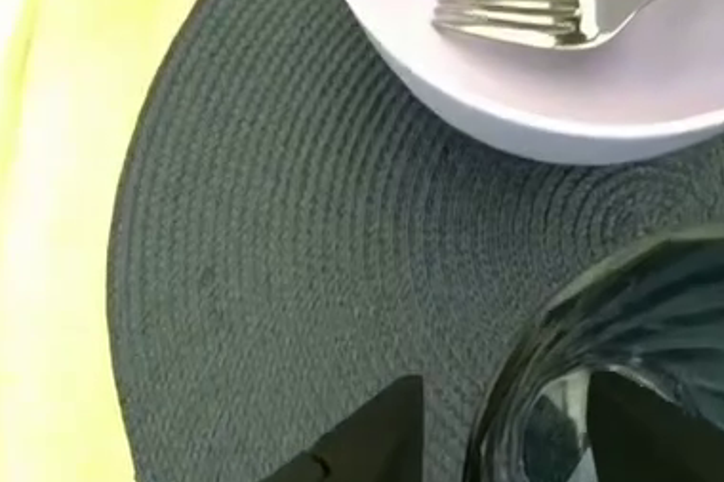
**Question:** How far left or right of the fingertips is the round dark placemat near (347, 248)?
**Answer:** Left: 4.5 centimetres.

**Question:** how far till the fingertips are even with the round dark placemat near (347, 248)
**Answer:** Approximately 11.0 centimetres.

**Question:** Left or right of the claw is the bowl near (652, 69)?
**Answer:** Right.

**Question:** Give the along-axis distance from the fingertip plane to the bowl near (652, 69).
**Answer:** Approximately 11.6 centimetres.

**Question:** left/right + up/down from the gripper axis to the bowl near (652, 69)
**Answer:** Right: 5.6 centimetres / up: 5.3 centimetres.

